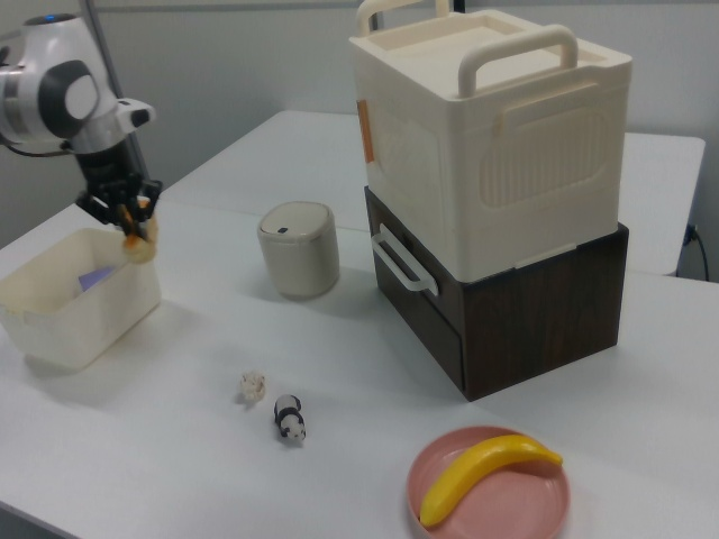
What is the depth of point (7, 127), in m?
0.833
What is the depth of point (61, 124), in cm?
83.6
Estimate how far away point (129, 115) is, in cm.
97.9
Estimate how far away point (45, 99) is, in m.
0.815
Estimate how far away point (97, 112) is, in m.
0.930
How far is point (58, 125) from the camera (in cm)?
83.5
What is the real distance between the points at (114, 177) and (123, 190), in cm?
3.4
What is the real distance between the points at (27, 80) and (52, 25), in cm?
8.9
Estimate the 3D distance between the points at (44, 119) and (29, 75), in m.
0.055
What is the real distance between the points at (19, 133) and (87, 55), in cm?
13.9
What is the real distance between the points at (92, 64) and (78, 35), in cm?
4.0
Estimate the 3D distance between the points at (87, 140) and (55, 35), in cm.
14.6
